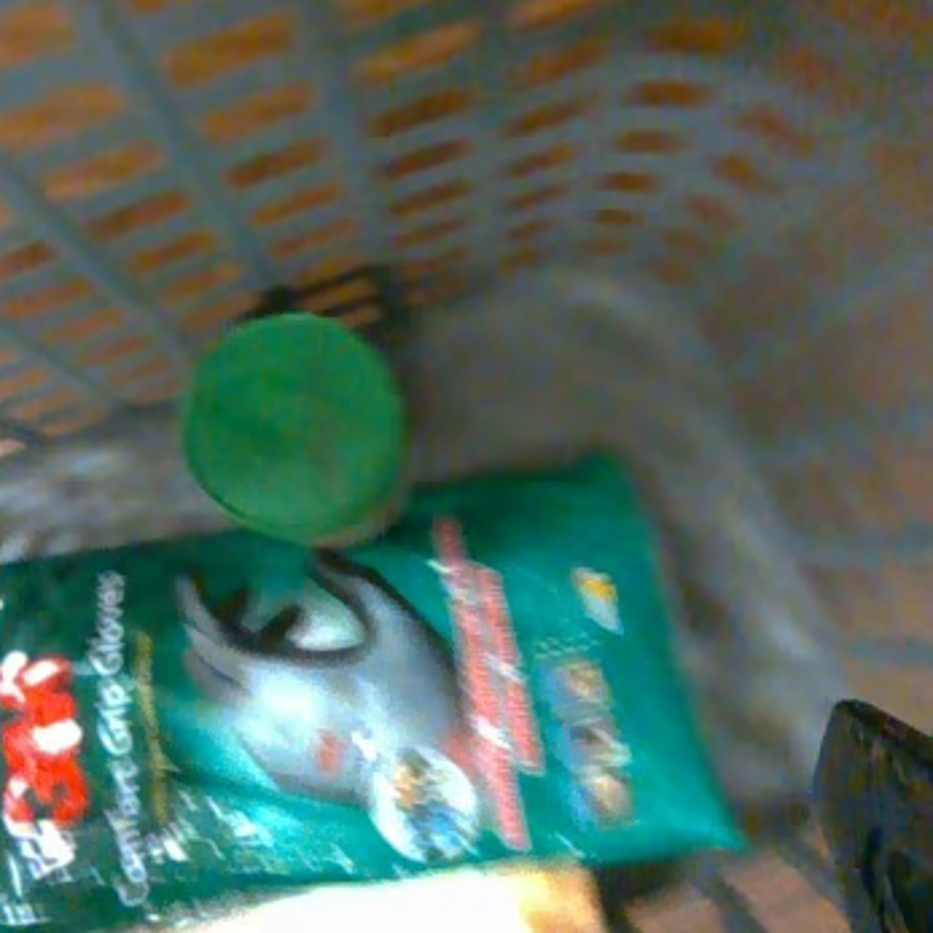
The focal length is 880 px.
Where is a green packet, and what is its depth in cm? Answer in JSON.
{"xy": [256, 716], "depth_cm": 29.8}
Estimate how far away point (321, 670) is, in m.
0.303
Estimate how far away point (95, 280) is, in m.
0.237
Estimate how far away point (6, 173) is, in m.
0.185
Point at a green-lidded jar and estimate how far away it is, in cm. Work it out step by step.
Pixel: (297, 418)
Edges: (294, 315), (294, 541)
Apparent span = 541 - 315 = 226 px
Actual span ~ 6.7 cm
Depth = focal length * actual span / apparent span = 880 * 6.7 / 226 = 26.1 cm
